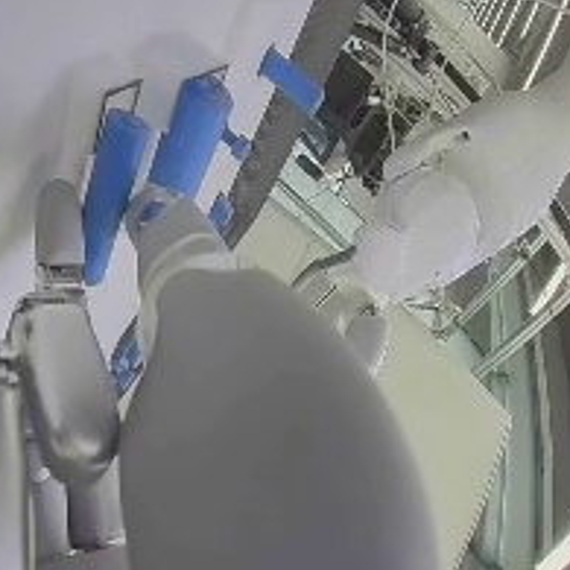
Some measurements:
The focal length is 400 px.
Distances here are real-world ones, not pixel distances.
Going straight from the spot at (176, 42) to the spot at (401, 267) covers 11.4 in.
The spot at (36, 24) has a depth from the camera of 3.0 in.
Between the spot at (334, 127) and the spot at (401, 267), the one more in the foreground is the spot at (401, 267).
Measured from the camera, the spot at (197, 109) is 5.6 in away.
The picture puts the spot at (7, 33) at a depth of 2.7 in.
